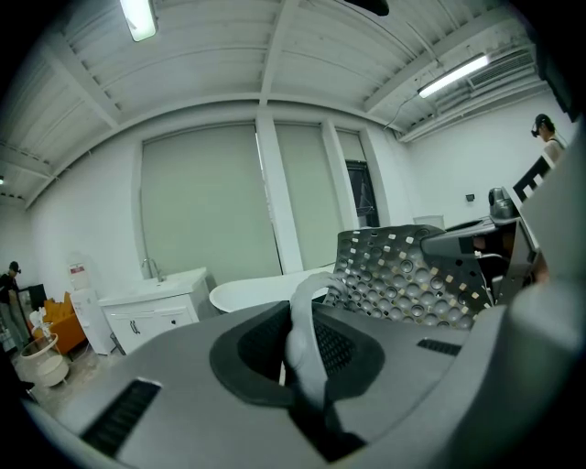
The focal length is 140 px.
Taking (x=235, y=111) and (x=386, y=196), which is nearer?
(x=235, y=111)

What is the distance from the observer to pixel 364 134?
1.994 m

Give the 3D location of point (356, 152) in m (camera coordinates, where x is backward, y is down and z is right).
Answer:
(-2.066, -1.432, 1.124)

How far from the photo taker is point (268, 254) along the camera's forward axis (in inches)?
64.64

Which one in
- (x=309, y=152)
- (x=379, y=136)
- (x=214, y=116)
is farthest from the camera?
(x=379, y=136)

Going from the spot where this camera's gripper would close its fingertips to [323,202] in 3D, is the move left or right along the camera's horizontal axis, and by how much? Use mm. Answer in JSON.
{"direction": "right", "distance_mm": 431}

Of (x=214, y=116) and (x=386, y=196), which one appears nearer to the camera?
(x=214, y=116)

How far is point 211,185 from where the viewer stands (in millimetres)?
1421

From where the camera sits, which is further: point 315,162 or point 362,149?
point 362,149

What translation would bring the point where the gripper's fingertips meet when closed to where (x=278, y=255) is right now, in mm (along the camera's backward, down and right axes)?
(-1569, 193, -166)

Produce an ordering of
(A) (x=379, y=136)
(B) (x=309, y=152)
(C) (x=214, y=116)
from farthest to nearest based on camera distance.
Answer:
(A) (x=379, y=136), (B) (x=309, y=152), (C) (x=214, y=116)

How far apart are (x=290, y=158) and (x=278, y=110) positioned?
0.693 meters

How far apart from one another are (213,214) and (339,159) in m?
1.773

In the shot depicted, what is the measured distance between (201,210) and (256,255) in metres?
0.817

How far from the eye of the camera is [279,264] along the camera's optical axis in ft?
5.531

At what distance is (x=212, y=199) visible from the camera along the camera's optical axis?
142.8 cm

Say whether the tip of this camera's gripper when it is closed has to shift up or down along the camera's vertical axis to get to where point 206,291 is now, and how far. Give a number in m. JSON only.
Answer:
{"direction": "down", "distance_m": 0.519}

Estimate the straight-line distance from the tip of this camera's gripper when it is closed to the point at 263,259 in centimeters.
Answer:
156.8

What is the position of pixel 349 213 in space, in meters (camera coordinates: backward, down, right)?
(-1.804, -0.290, 0.788)

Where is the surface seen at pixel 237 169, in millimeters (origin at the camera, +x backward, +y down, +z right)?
(-1511, -794, -649)

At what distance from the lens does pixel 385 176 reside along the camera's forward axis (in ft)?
6.640

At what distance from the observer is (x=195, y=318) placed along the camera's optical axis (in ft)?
2.664

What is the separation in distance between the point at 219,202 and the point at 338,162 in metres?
1.644

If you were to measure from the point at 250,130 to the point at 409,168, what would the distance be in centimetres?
322.1

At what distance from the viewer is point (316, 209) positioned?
1819 millimetres

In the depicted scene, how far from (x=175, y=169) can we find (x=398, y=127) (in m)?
3.962

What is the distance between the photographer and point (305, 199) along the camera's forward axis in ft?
5.811
